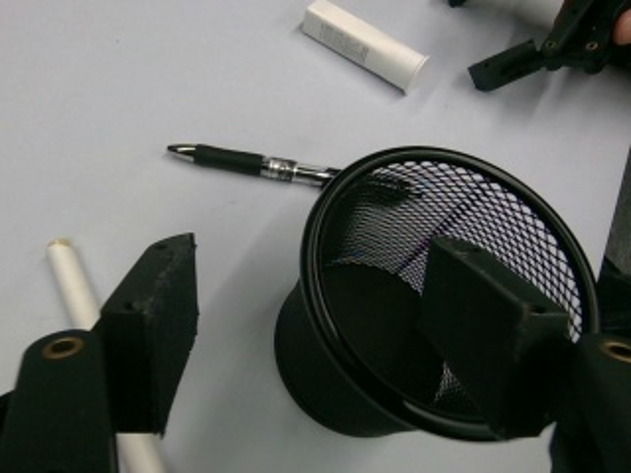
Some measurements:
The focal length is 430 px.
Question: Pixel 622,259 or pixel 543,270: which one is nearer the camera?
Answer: It's pixel 543,270.

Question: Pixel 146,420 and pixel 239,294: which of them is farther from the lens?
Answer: That's pixel 239,294.

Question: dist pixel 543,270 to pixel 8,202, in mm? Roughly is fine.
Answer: approx 247 millimetres

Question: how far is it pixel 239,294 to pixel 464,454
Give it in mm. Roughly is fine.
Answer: Just about 129 millimetres.

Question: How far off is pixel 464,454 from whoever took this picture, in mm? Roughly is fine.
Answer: It's about 203 millimetres away.

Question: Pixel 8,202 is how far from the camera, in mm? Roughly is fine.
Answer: Roughly 210 millimetres.

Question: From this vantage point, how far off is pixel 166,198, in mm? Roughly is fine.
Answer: Estimated at 229 millimetres.

